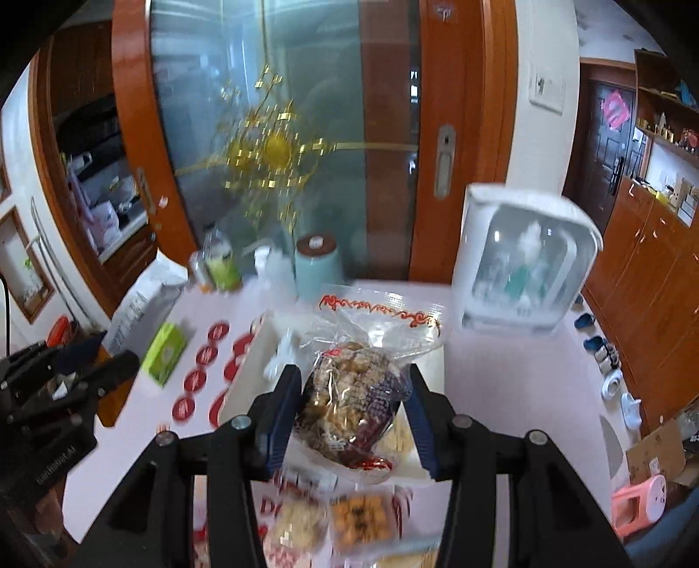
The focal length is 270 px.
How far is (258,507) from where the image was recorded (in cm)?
29.8

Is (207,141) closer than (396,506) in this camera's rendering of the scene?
No

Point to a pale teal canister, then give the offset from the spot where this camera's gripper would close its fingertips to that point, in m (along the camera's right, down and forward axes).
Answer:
[317, 261], offset (-0.068, -0.116, 0.407)

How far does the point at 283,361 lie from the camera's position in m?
0.432

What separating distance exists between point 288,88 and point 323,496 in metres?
0.713

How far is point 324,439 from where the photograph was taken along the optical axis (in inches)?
3.82

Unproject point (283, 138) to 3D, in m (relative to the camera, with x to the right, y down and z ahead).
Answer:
(-0.139, -0.338, 0.472)

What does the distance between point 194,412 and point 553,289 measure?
0.716 meters

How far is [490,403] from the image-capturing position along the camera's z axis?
0.410 metres

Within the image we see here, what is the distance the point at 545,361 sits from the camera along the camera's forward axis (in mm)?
454

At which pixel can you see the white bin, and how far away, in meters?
[254, 363], 0.425 meters

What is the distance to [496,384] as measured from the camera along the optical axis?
43.5 cm

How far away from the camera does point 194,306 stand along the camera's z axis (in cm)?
62.9

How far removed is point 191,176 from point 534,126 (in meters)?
0.795

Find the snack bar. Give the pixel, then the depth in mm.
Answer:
(164, 354), 461 mm

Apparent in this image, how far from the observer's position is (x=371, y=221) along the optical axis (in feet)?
2.007

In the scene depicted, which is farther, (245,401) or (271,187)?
(271,187)

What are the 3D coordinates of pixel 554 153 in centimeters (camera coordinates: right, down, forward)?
(42.8, -30.9, 37.3)

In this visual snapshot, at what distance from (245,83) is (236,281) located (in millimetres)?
484

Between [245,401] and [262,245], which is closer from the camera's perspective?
[245,401]
